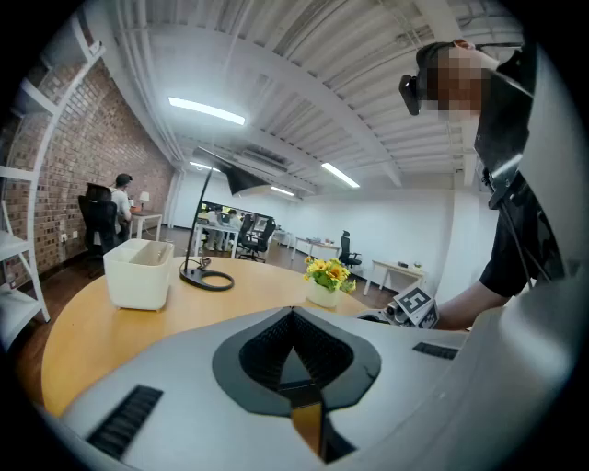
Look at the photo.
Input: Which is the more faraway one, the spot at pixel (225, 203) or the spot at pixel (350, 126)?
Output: the spot at pixel (225, 203)
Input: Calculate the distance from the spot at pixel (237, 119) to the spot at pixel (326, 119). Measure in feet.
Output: 4.8 feet
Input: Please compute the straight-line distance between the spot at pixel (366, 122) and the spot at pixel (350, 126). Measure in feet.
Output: 1.3 feet
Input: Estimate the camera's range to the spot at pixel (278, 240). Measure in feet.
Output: 20.1 feet
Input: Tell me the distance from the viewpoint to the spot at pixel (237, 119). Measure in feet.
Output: 5.1 feet
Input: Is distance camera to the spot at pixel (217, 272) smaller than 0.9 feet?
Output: no
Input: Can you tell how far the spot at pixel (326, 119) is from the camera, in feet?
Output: 6.5 feet
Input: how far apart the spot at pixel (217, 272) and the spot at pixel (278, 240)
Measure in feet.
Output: 18.3 feet
